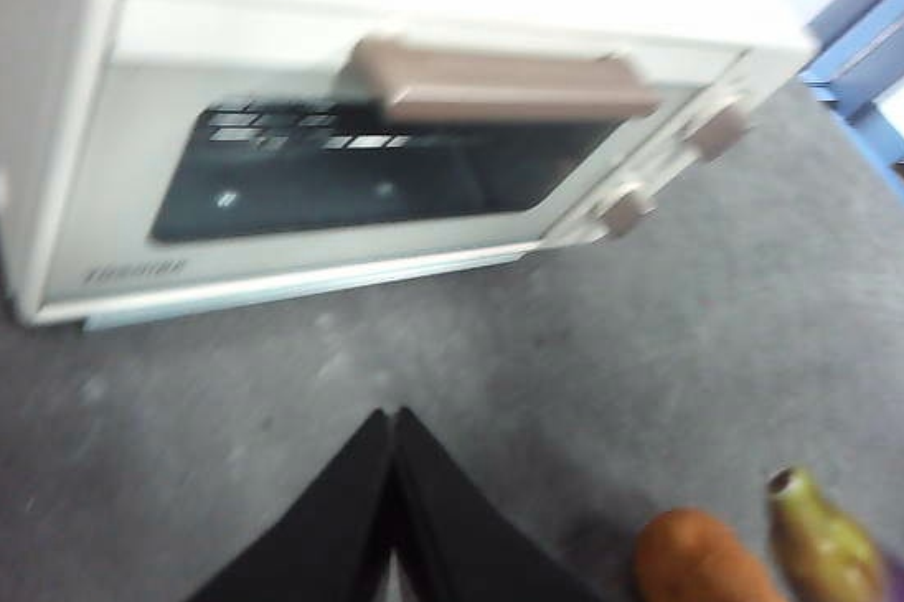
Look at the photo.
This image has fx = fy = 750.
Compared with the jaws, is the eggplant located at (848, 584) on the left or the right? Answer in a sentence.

From the hand's current position, the eggplant located at (848, 584) is to the right.

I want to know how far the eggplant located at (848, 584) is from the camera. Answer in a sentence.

The eggplant located at (848, 584) is at a depth of 0.296 meters.

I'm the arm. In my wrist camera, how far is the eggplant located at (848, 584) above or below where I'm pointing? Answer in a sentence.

In the eye-in-hand camera, the up/down gap between the gripper's aim and the eggplant located at (848, 584) is 0.157 meters down.

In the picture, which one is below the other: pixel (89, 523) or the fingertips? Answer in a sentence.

Pixel (89, 523) appears below the fingertips in the picture.

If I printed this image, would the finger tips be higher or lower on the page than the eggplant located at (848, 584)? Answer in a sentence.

In the image, the finger tips appear higher than the eggplant located at (848, 584).

